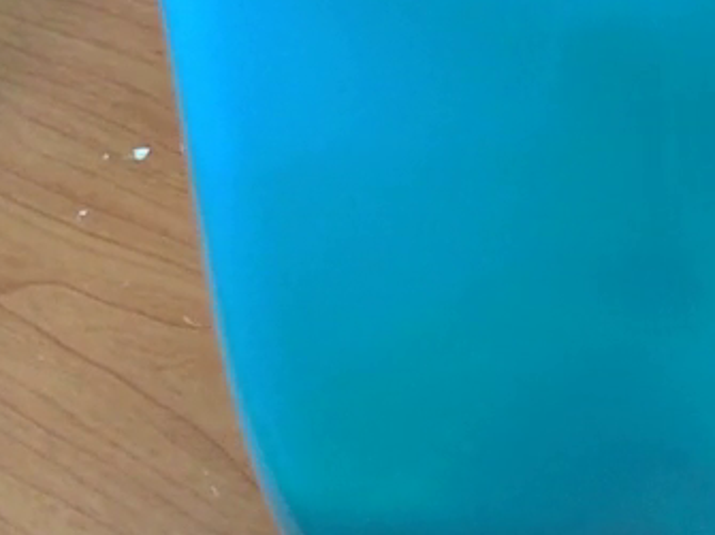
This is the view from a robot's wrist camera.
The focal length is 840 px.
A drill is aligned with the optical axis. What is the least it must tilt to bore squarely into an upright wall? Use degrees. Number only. 64
